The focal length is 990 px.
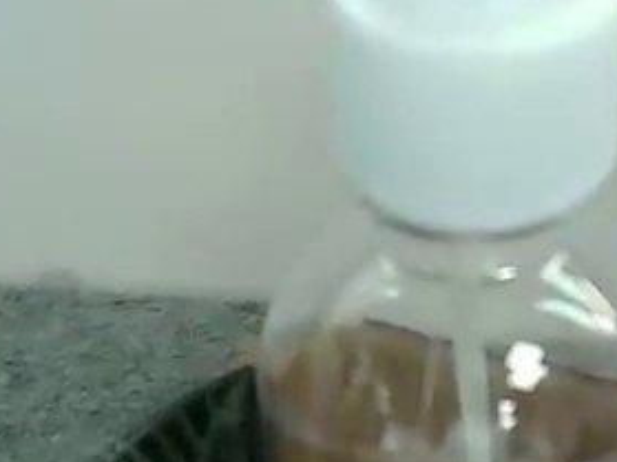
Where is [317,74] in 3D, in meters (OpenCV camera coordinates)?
(0.002, -0.035, 0.220)

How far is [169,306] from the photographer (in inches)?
10.27

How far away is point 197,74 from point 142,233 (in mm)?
48

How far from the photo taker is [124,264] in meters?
0.259

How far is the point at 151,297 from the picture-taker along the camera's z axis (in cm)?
26.4

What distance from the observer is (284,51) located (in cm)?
21.9

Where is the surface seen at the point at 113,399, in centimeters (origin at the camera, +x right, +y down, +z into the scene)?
(-4.5, 3.9, 23.2)

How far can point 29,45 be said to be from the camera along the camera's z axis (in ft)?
0.763

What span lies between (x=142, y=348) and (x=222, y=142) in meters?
0.055

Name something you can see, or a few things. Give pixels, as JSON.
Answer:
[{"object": "upright bottle", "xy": [505, 319]}]

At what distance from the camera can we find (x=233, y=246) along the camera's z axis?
249mm

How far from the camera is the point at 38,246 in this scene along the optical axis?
0.263 metres

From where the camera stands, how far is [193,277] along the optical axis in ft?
0.842
